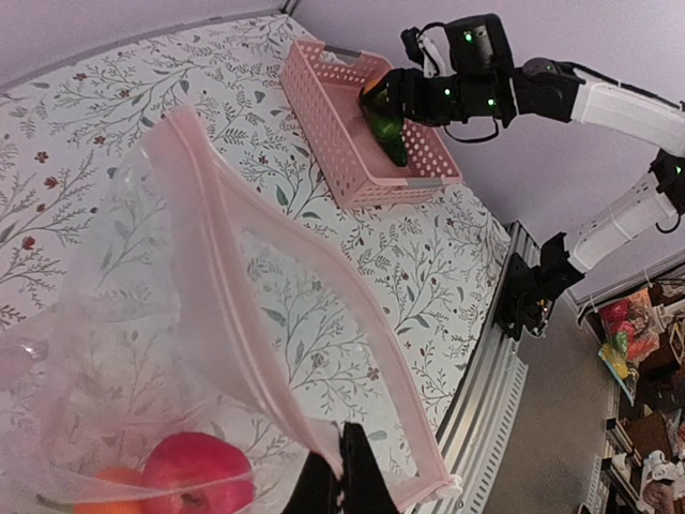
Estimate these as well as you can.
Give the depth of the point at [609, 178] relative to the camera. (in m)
It's roughly 0.608 m from the lens.
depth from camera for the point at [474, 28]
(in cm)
33.2 cm or so.
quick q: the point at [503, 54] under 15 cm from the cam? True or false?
false
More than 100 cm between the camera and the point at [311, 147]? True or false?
false
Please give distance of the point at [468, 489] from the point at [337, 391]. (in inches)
I'd say 9.4 in.
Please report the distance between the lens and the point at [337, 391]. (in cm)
Roughly 37.5 cm from the viewpoint.
